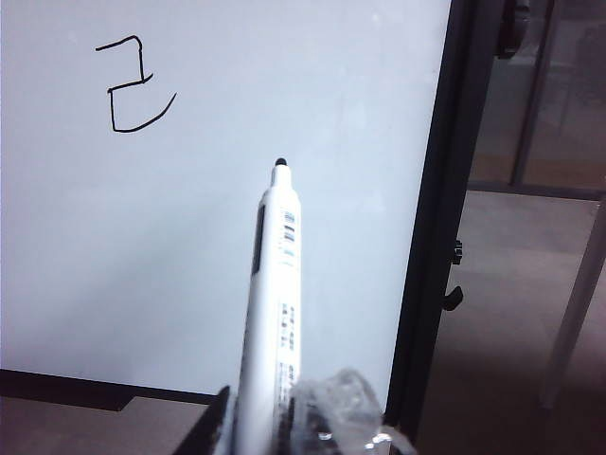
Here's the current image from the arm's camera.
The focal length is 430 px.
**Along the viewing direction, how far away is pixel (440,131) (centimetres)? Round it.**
37 centimetres

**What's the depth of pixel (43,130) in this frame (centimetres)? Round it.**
40 centimetres

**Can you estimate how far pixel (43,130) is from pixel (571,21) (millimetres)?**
2925 millimetres

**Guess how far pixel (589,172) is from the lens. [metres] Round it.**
2.81 metres

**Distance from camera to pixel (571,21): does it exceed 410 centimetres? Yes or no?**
no

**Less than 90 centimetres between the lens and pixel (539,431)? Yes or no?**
no

